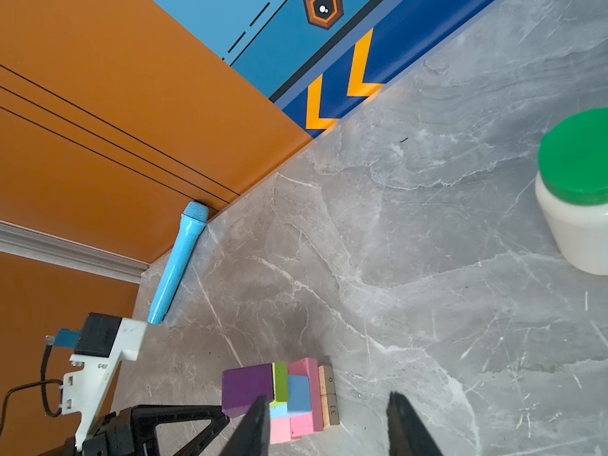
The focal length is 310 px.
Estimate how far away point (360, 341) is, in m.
0.306
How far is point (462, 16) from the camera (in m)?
0.365
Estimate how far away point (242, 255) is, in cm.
50.3
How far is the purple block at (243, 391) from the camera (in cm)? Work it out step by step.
Actual size ~ 4.4 cm
Edges: (221, 395), (273, 387)
Size in the image = sqrt((273 - 221)**2 + (395 - 387)**2) = 53 px
Distance = focal length * actual size / size in the image = 310 * 4.4 / 53 = 25.7 cm
